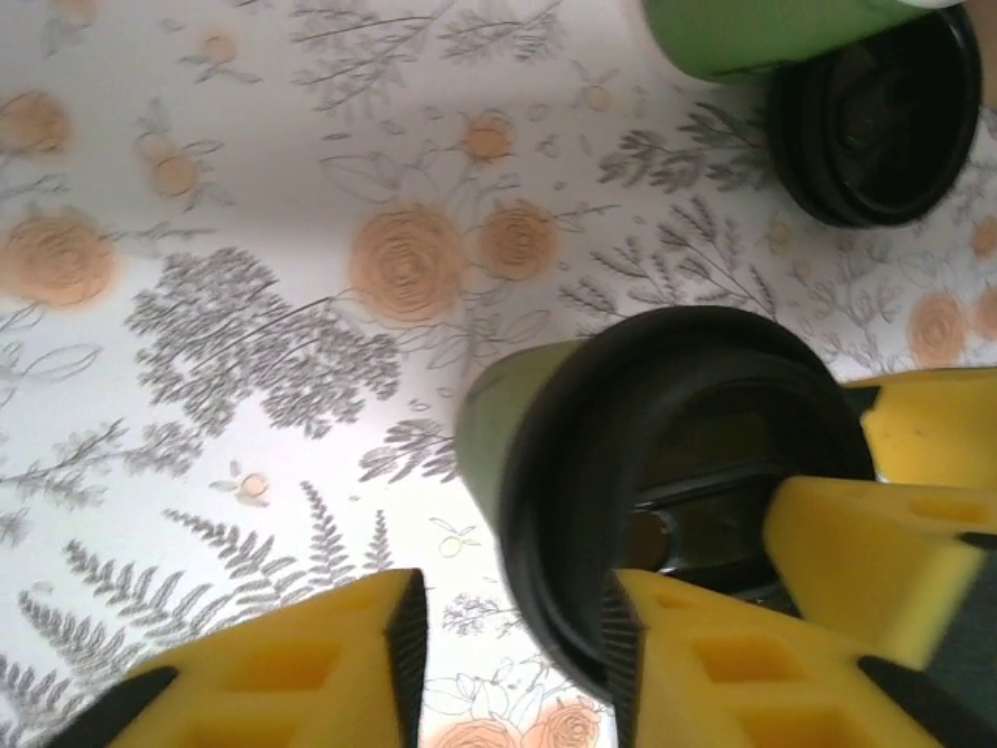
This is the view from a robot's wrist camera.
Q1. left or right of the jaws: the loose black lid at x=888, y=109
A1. right

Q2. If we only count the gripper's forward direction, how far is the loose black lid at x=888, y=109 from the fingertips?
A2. ~206 millimetres

